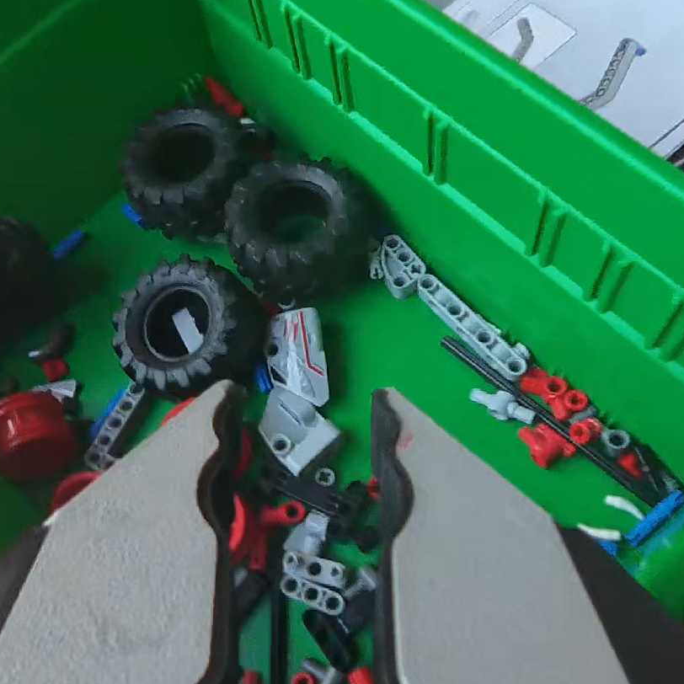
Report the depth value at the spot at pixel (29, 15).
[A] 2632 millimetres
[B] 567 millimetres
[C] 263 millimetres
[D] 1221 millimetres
C
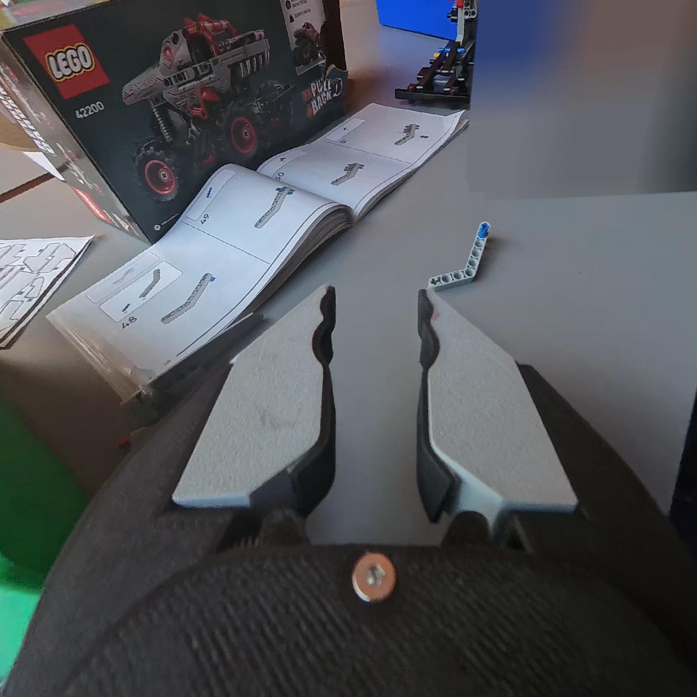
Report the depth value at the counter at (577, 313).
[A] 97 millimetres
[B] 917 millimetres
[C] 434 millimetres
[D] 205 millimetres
D
